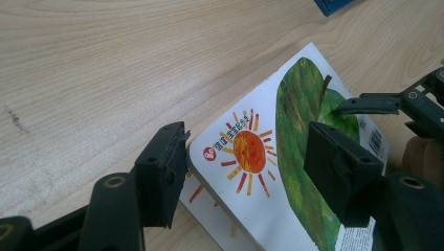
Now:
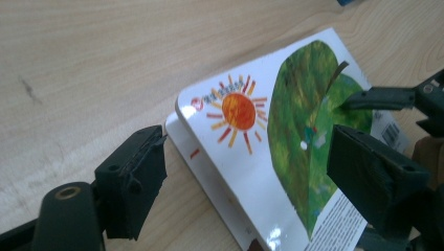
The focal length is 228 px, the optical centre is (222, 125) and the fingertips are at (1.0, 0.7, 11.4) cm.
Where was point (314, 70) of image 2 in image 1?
[305, 90]
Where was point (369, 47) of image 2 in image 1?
[352, 57]
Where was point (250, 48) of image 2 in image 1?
[235, 65]
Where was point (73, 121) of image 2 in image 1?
[60, 149]
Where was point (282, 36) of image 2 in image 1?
[265, 50]
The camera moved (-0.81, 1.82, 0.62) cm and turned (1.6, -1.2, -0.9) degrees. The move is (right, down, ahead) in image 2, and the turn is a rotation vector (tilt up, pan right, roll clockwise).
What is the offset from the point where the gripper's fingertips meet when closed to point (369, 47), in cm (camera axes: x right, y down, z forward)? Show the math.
In image 1: (352, 57)
Lens distortion: small
Without the rotation = (352, 57) rotated by (-1.6, 1.2, 0.9) degrees = (358, 65)
Shift in y = 65 − 47 = 18 px
Pixels from centre = 65 − 125 = -60 px
Depth = (focal length × move down − pixels from centre × move ahead) ÷ shift = (228 × 1.82 − (-60) × 0.62) ÷ 18 = (414.96 − (-37.2)) ÷ 18 = 452.16 ÷ 18 = 25.1 cm
Right of the camera ≈ 16.3 cm
Down from the camera ≈ -8.7 cm
From the fingertips = (right, down, depth) − fingertips = (16.3, -8.7, 25.1) − (1.0, 0.7, 11.4) = (15.3, -9.4, 13.7) cm
Would closing now pinch that exact spot? no
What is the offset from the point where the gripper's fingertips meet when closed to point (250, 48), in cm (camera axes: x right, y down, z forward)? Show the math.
In image 1: (235, 65)
Lens distortion: small
Without the rotation = (235, 65) rotated by (-1.6, 1.2, 0.9) degrees = (241, 72)
Shift in y = 72 − 48 = 24 px
Pixels from centre = 72 − 125 = -53 px
Depth = (focal length × move down − pixels from centre × move ahead) ÷ shift = (228 × 1.82 − (-53) × 0.62) ÷ 24 = (414.96 − (-32.86)) ÷ 24 = 447.82 ÷ 24 = 18.7 cm
Right of the camera = (x − centre x) × depth ÷ focal length = (250 − 222) × 18.7 ÷ 228 = 2.3 cm
Down from the camera = (y − centre y) × depth ÷ focal length = (48 − 125) × 18.7 ÷ 228 = -6.3 cm
From the fingertips = (right, down, depth) − fingertips = (2.3, -6.3, 18.7) − (1.0, 0.7, 11.4) = (1.3, -7.0, 7.3) cm
Would closing now pinch that exact spot? no
